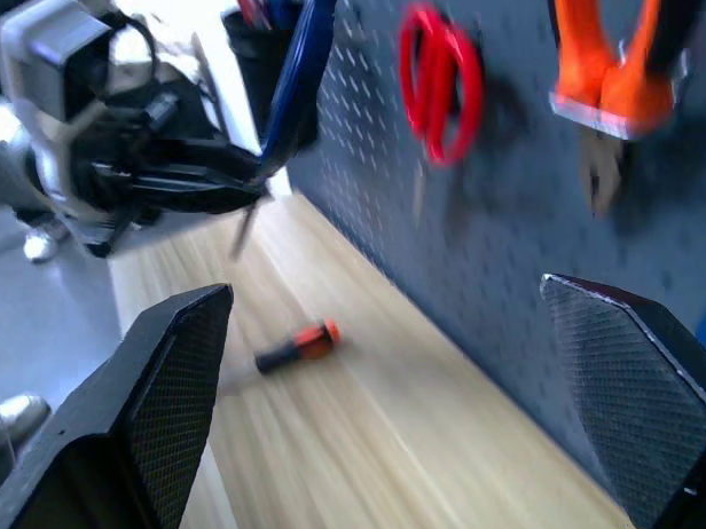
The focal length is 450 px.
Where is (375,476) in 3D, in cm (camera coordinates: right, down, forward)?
(1.7, 15.7, 33.3)

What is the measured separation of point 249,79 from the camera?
15.13 inches

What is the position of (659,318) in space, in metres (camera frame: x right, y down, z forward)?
(0.049, 0.009, 0.072)

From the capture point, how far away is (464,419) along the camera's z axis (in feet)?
1.186

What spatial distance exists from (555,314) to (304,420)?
314 millimetres

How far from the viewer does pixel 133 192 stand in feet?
0.847

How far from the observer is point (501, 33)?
0.846ft

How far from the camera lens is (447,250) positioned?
0.413m

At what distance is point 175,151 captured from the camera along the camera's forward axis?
0.885 ft

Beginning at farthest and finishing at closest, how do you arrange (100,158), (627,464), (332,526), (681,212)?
(332,526) → (100,158) → (681,212) → (627,464)

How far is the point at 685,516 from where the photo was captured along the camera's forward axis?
0.063 m

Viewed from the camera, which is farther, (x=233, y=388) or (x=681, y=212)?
(x=233, y=388)

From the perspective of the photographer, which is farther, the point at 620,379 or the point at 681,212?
the point at 681,212

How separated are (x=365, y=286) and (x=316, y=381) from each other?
128mm

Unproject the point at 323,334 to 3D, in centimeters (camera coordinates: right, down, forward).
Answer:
(-2.8, 6.7, 42.9)

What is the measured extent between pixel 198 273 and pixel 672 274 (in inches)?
18.93

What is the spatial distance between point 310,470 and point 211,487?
0.077 metres

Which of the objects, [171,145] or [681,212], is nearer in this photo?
[681,212]

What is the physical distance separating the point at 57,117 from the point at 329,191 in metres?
0.426

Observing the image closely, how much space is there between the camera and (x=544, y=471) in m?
0.321

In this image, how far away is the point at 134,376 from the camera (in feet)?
0.208

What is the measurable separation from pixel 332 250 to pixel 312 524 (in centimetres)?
31.4

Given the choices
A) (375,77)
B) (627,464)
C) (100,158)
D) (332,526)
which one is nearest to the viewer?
(627,464)
